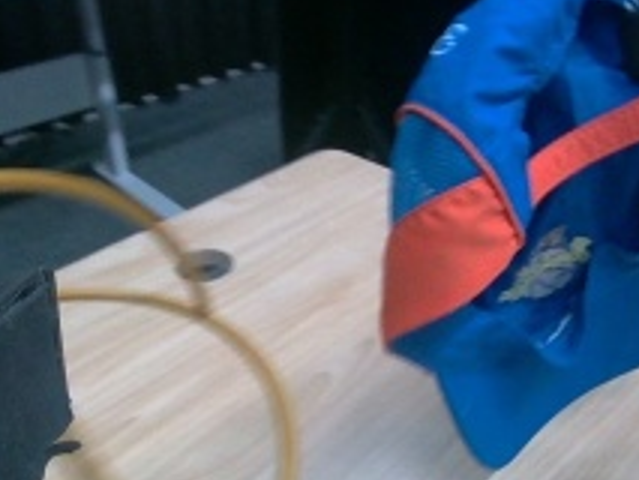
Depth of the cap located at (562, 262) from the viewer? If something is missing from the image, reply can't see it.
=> about 298 mm
